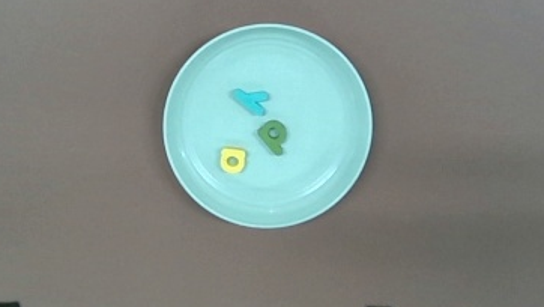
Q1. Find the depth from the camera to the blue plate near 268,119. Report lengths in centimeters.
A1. The blue plate near 268,119 sits about 57.2 centimeters away.

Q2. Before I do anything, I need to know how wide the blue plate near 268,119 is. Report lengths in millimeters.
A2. That'd be about 198 millimeters.

